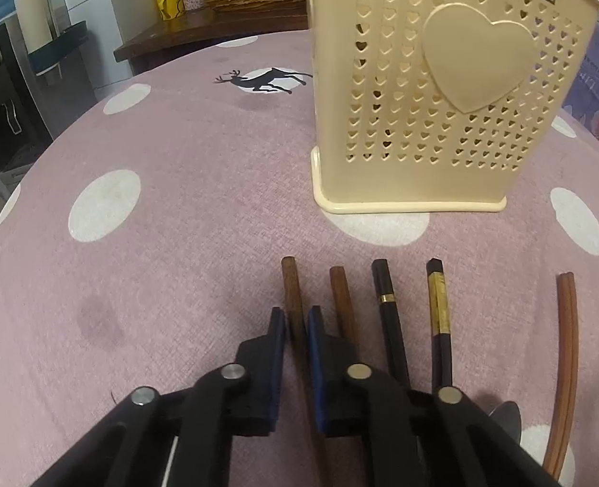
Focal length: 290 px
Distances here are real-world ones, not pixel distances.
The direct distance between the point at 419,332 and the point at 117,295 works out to 16 centimetres.
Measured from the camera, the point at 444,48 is 8 centimetres away.
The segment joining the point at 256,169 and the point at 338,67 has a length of 10 centimetres.
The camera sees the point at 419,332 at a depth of 12 centimetres.
